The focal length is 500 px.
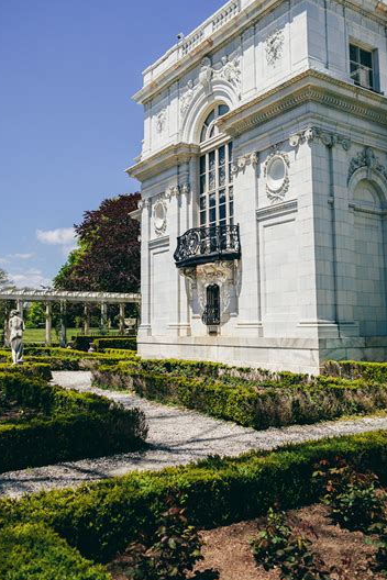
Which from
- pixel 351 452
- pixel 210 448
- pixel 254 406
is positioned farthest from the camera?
pixel 254 406

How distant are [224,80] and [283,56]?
162 inches

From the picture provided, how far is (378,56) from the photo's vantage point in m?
21.0

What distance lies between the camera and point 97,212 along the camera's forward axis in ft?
164

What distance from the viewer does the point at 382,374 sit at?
15738 mm

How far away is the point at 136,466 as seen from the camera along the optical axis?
8.15m

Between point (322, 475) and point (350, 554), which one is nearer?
point (350, 554)

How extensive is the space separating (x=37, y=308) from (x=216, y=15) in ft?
191

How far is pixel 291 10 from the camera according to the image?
1938cm

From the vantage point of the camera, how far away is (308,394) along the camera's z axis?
1197cm

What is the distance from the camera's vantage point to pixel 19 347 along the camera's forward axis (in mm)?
20089

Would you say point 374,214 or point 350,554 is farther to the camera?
point 374,214

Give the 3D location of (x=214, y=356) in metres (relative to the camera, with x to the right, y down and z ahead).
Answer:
(0.93, 2.89, 22.00)

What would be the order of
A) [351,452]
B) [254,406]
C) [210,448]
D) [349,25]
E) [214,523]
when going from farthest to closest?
[349,25], [254,406], [210,448], [351,452], [214,523]

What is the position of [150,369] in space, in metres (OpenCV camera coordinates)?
(-1.60, 2.92, 18.58)

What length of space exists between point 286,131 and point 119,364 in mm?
10885

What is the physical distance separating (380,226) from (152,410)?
498 inches

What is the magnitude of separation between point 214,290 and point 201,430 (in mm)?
12763

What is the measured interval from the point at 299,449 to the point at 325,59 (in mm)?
16877

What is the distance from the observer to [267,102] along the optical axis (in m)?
19.4

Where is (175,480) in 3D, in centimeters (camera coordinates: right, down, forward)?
(-20, 212, 570)

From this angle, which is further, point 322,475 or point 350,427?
point 350,427

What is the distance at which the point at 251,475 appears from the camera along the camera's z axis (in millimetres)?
6050
